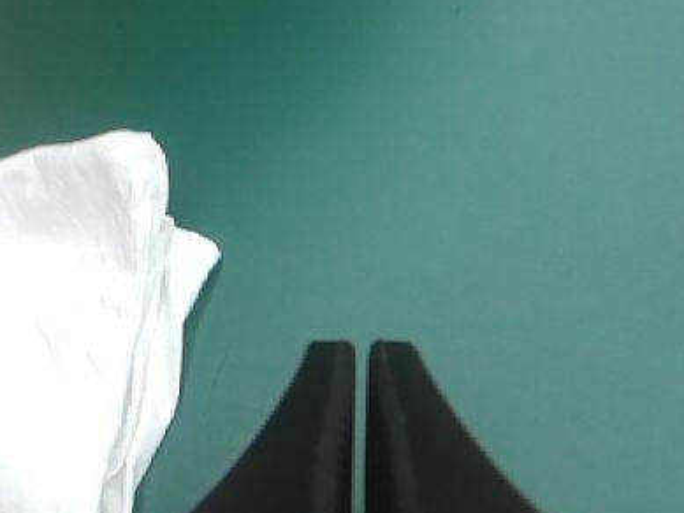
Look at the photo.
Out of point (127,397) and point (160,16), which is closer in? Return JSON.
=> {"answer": "point (127,397)"}
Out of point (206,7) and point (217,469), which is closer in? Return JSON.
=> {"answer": "point (217,469)"}
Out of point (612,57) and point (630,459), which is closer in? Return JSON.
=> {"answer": "point (630,459)"}
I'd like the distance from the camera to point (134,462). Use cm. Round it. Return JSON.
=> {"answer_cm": 36}
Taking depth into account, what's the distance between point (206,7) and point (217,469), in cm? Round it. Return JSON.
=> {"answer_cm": 23}
